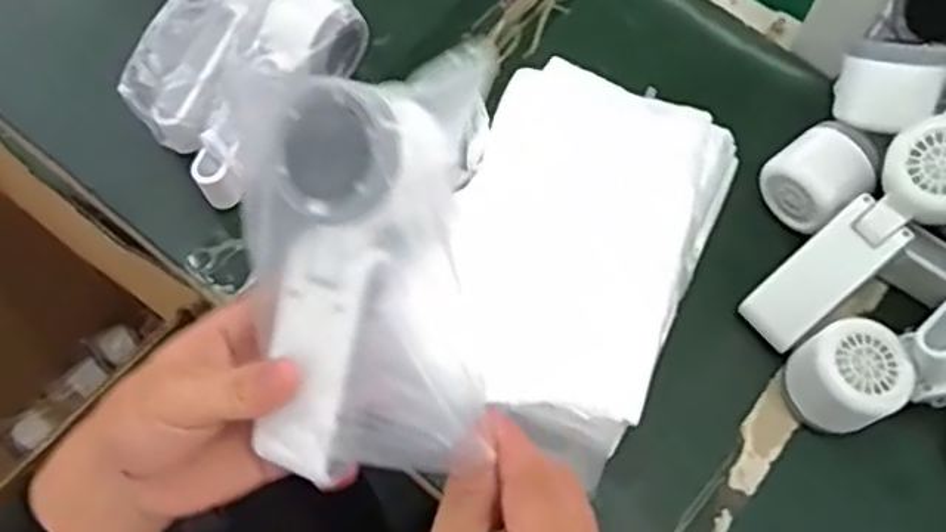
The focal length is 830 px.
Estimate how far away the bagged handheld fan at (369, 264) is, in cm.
34.1
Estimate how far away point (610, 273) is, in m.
0.498
